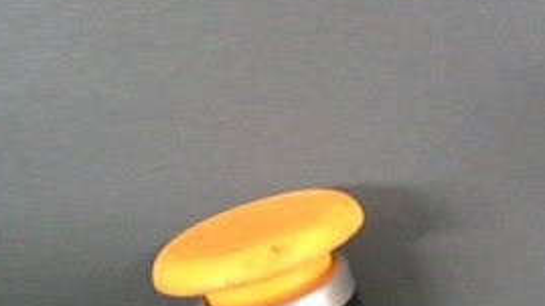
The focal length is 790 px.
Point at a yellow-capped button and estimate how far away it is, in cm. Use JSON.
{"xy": [254, 258], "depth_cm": 13.8}
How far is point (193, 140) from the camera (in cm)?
16.6
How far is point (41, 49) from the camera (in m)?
0.17
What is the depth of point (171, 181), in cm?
16.8
